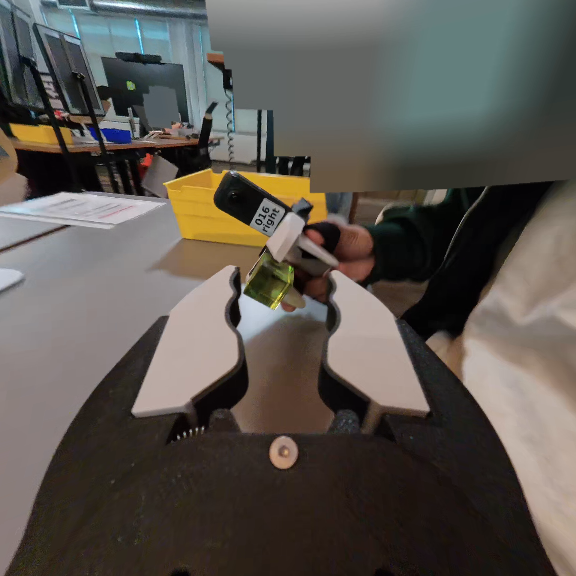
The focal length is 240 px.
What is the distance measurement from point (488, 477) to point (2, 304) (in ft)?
1.448

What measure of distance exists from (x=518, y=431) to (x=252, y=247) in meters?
0.419

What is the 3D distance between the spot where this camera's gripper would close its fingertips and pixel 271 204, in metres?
0.170

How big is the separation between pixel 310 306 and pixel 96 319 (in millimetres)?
251

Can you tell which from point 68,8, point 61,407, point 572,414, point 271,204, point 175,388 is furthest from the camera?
point 68,8

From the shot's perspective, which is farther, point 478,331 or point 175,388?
point 478,331

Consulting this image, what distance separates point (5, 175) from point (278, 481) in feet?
1.445

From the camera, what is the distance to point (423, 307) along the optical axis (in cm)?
33.4

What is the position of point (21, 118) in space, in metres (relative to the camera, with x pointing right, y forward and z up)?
(-2.236, 2.030, 1.420)

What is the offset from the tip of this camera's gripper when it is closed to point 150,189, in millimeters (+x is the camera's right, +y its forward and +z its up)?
(-1694, 2841, 1208)

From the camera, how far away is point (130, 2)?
4675mm

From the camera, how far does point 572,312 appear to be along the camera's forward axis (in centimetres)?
15.9

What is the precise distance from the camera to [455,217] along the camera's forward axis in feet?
1.056

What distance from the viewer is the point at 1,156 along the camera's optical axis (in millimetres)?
280

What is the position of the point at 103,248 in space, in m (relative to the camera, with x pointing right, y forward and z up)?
(-0.320, 0.418, 0.069)

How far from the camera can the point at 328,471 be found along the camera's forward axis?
0.047 metres

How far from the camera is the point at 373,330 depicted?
0.085 metres

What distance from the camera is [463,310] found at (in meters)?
0.312

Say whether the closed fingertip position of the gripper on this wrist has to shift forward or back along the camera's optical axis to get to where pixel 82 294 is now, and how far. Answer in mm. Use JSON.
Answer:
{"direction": "forward", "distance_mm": 163}

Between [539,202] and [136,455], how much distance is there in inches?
12.30

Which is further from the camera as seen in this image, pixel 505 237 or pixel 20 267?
pixel 20 267

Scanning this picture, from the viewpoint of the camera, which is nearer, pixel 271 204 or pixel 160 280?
pixel 271 204

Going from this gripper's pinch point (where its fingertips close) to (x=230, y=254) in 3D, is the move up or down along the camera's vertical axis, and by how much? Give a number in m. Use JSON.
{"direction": "up", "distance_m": 0.050}

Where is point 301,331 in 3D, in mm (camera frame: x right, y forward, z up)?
(16, 280, -50)

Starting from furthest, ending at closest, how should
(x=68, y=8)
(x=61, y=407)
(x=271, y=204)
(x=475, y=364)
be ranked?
(x=68, y=8) > (x=271, y=204) > (x=475, y=364) > (x=61, y=407)

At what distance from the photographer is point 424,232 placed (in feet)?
1.034
